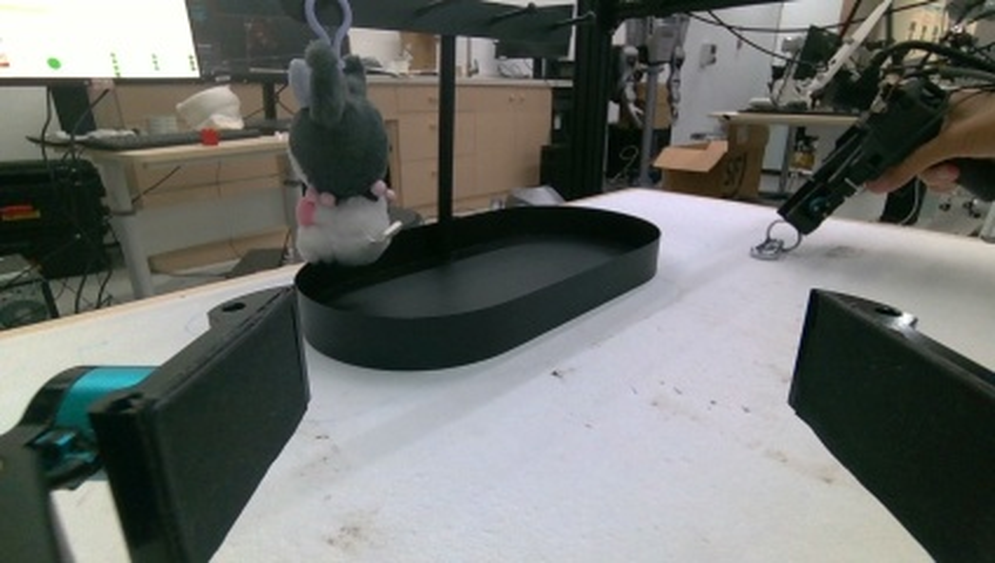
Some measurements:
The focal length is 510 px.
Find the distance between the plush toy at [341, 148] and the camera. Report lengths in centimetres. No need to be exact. 29 cm
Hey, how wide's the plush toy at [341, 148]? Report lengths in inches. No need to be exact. 2 in
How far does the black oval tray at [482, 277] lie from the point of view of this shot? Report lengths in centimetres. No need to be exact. 39 cm
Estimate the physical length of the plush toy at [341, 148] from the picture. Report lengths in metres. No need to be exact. 0.12 m
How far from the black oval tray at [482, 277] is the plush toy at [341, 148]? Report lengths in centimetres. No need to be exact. 14 cm
